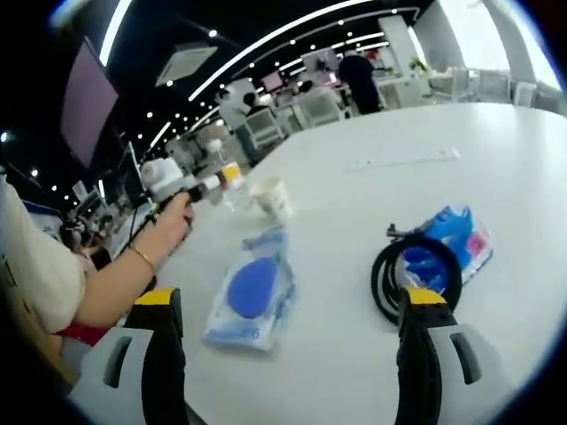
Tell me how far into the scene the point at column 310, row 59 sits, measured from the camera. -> 90.9 inches
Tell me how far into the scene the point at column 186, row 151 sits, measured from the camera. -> 177.5 inches
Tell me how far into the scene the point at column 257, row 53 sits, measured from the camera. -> 144.8 inches
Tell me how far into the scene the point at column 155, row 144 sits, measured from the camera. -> 160.0 inches
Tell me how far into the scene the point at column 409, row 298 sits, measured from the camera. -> 3.0 inches
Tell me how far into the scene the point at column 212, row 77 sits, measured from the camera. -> 140.2 inches
